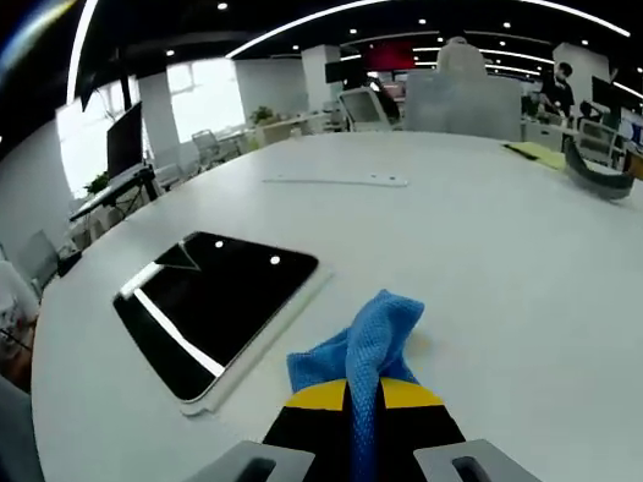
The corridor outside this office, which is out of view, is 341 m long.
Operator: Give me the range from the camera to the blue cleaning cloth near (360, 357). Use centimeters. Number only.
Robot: 10.1
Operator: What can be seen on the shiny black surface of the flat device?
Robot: Reflections of the ceiling lights
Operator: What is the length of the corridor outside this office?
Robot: The corridor outside this office is 341 m long.
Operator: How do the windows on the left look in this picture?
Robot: They are overexposed and look almost pure white.
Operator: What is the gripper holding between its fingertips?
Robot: A blue cloth is pinched between the gripper's fingertips.
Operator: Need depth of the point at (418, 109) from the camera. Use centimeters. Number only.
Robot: 85.9
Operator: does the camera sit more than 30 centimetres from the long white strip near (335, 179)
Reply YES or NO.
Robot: YES.
